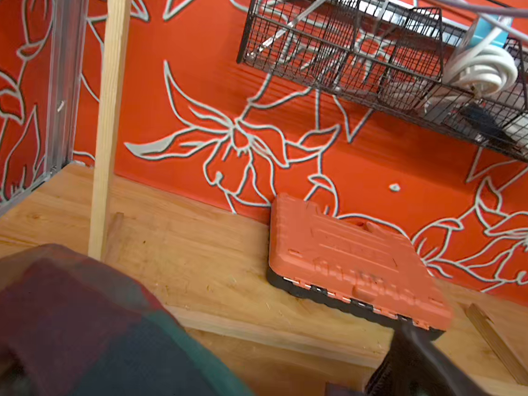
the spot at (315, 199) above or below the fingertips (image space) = above
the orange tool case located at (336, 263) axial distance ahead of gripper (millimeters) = 276
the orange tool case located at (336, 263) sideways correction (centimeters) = 14.7 to the right
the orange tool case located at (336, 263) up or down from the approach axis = down
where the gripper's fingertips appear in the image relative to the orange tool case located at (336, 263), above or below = below
